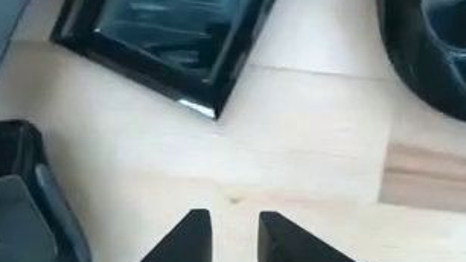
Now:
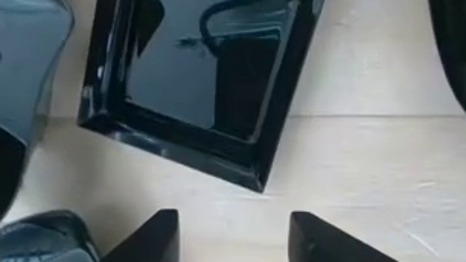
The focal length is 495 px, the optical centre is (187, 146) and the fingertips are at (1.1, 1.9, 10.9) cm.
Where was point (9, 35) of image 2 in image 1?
out of view
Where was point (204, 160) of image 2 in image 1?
[165, 93]
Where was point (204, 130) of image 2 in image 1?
[167, 65]
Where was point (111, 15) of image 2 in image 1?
out of view
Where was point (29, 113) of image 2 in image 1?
out of view
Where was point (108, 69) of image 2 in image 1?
out of view
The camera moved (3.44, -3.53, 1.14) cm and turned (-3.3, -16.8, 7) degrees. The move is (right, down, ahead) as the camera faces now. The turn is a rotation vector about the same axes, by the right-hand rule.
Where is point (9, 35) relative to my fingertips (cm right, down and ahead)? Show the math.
Same point in image 1: out of view, so can't triangulate
Depth by eye: about 16.9 cm
Right of the camera = (x - centre x) * depth / focal length = (9 - 187) * 16.9 / 495 = -6.1 cm
Down from the camera = (y - centre y) * depth / focal length = (35 - 146) * 16.9 / 495 = -3.8 cm
Offset = (right, down, depth) - fingertips = (-6.1, -3.8, 16.9) - (1.1, 1.9, 10.9) = (-7.2, -5.7, 6.0) cm
Between the fingers? no
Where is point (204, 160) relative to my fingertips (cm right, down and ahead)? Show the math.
Same point in image 1: (165, 93)
Lens distortion: small
With the camera's turn undone = (165, 93) rotated by (3.3, 16.8, -7) degrees = (304, 56)
Shift in y = 56 - 160 = -104 px
Pixels from centre = 56 - 146 = -90 px
Depth = (focal length * move down - pixels from centre * move ahead) / shift = (495 * (-3.53) - (-90) * 1.14) / (-104) = (-1747.35 - (-102.6)) / (-104) = -1644.75 / (-104) = 15.8 cm
Right of the camera = (x - centre x) * depth / focal length = (204 - 187) * 15.8 / 495 = 0.5 cm
Down from the camera = (y - centre y) * depth / focal length = (160 - 146) * 15.8 / 495 = 0.4 cm
Offset = (right, down, depth) - fingertips = (0.5, 0.4, 15.8) - (1.1, 1.9, 10.9) = (-0.6, -1.5, 4.9) cm
Between the fingers? no
